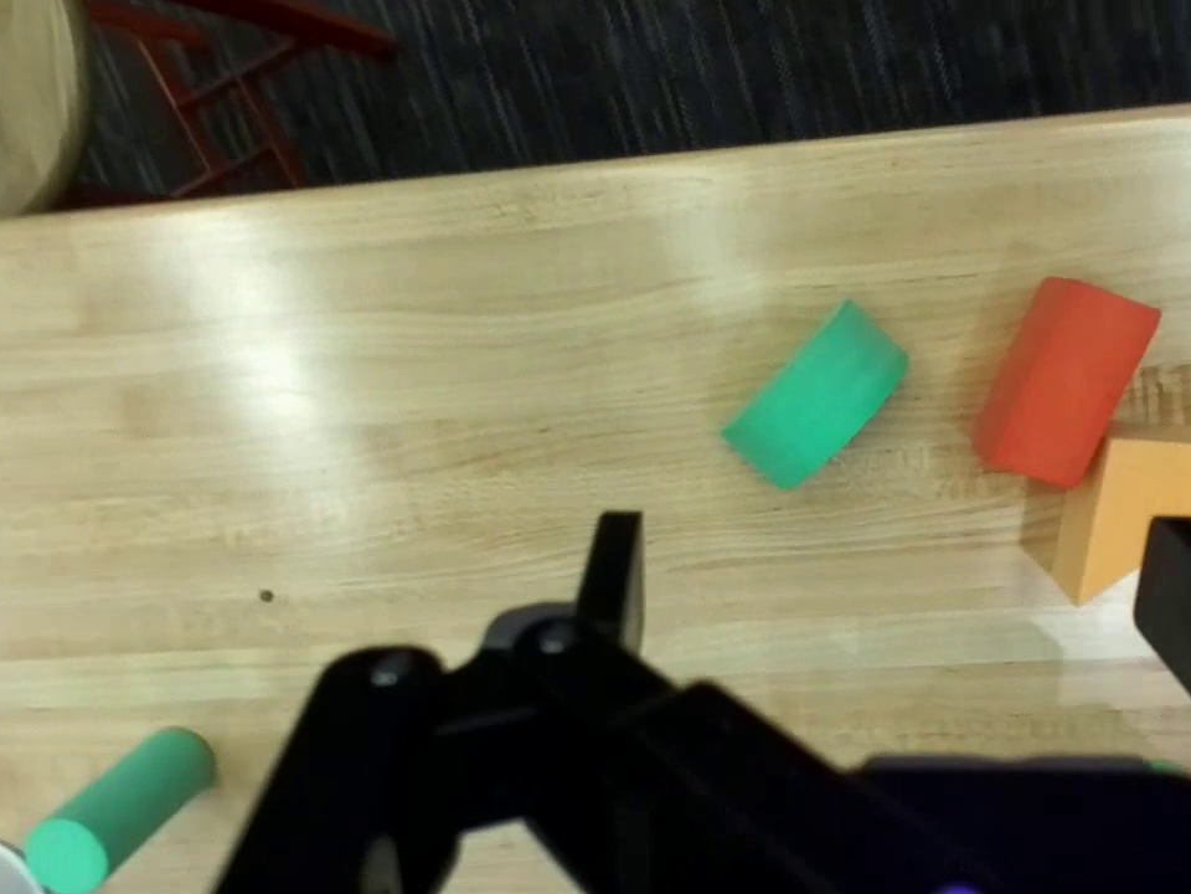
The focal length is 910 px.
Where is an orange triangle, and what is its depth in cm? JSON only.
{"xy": [1155, 496], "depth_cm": 35.7}
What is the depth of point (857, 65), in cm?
127.9
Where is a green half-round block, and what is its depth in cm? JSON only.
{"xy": [818, 394], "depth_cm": 35.4}
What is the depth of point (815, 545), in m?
0.409
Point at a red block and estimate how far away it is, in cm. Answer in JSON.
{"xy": [1067, 384], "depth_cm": 34.8}
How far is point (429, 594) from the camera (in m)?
0.423
